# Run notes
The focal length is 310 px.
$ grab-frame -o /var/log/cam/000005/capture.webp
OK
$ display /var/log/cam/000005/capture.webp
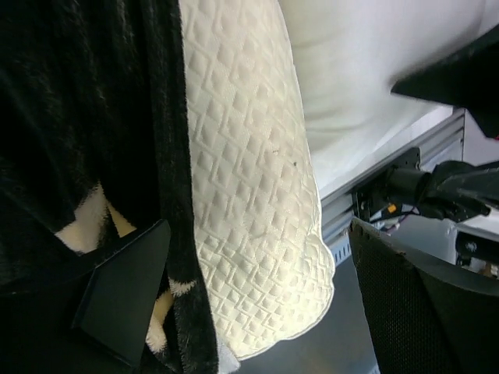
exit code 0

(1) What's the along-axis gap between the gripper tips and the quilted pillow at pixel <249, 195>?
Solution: 3.8 cm
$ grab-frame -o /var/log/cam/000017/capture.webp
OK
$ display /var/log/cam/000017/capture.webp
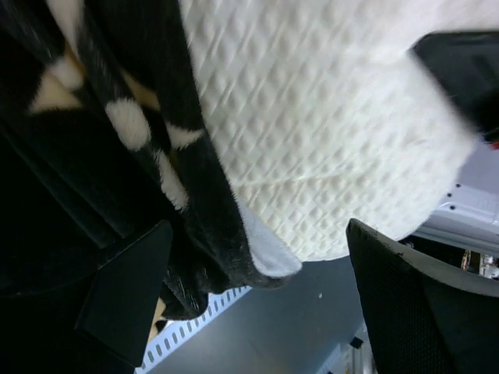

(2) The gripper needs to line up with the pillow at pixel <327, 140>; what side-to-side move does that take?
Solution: 4.3 cm to the right
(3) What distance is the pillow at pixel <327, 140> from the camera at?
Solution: 18.3 cm
